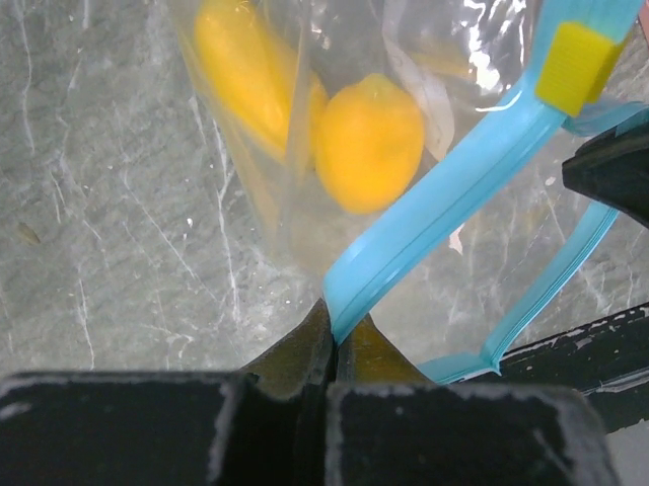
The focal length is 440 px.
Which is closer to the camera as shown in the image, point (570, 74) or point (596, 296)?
point (570, 74)

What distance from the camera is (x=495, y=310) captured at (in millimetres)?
363

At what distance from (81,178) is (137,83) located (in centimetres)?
8.8

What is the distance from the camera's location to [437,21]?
0.300m

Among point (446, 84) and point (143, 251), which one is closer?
point (446, 84)

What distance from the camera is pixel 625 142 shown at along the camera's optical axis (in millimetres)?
137

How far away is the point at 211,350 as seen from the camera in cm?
39.5

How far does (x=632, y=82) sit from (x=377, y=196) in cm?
21.1

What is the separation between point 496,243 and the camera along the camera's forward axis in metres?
0.346

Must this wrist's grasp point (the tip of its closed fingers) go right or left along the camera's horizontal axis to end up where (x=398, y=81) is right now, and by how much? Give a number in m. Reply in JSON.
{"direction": "right", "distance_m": 0.046}

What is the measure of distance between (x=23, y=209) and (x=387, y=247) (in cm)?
37.4

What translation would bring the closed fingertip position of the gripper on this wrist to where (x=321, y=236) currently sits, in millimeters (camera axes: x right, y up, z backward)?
(-8, 24, -203)

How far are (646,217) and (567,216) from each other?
202 millimetres

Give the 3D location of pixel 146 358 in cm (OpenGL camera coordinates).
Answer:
(-15.7, -10.3, -40.2)

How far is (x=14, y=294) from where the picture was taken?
1.287 feet

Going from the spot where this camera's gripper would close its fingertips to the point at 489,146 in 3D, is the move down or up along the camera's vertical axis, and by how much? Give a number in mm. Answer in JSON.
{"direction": "up", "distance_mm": 38}

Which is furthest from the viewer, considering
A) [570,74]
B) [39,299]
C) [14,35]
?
[39,299]

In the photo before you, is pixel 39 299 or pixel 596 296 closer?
pixel 596 296

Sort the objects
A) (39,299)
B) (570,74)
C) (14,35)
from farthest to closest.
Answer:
1. (39,299)
2. (14,35)
3. (570,74)

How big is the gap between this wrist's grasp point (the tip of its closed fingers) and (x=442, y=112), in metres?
0.210

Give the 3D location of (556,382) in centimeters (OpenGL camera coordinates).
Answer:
(21.0, -12.7, -37.7)

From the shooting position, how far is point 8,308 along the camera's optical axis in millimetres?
397

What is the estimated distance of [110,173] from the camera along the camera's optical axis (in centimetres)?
35.5

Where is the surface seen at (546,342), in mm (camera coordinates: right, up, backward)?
(195, -88, -368)

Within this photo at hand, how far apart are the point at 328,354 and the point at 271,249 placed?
0.277 metres

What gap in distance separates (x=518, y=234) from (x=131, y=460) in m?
0.356

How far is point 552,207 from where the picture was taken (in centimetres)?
33.4
